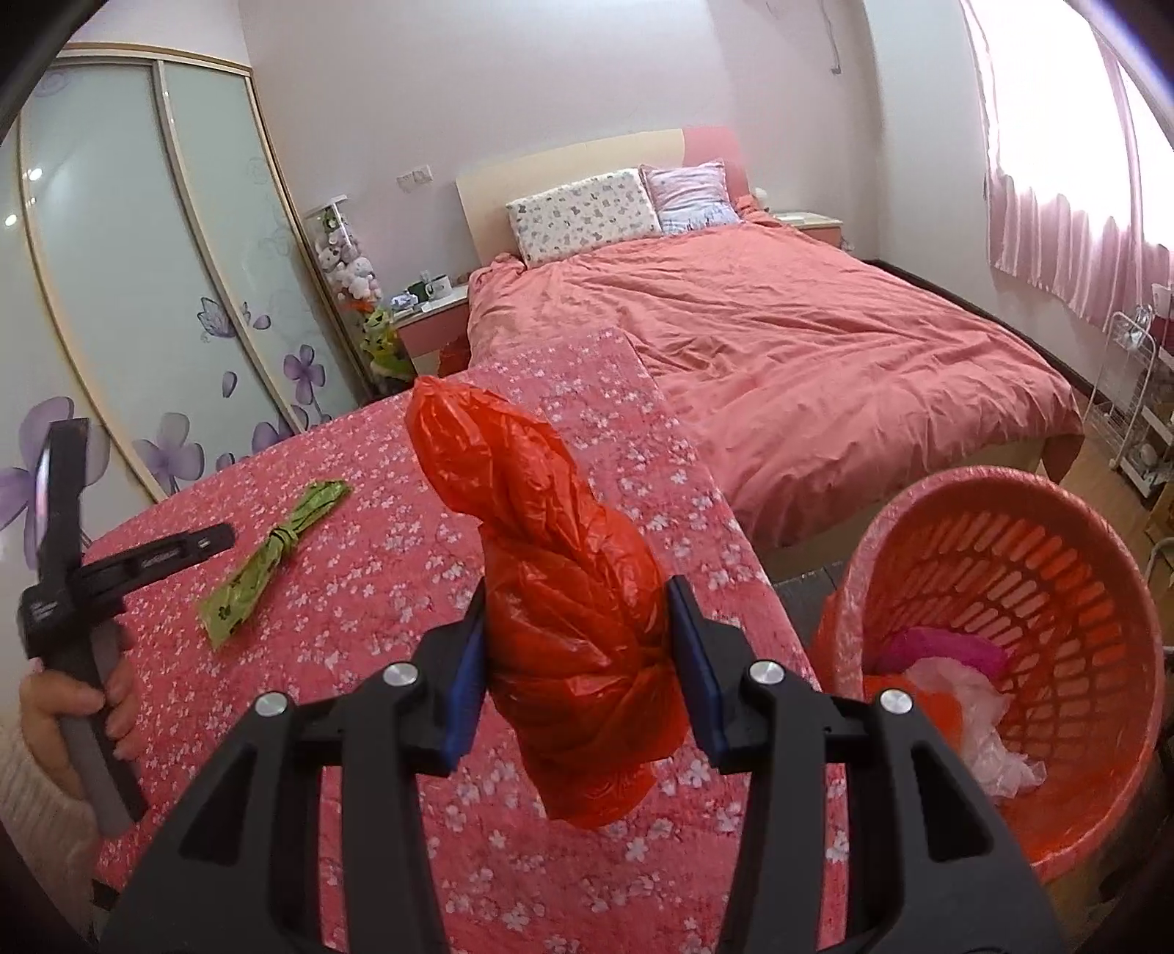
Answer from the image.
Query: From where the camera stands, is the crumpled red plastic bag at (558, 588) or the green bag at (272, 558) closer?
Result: The crumpled red plastic bag, I think.
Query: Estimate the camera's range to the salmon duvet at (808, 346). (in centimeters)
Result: The depth is 87.3 cm.
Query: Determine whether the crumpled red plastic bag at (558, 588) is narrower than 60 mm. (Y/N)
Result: Y
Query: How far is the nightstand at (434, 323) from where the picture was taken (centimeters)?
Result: Estimated at 195.6 cm.
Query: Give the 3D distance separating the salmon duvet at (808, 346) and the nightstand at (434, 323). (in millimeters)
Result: They're about 1674 mm apart.
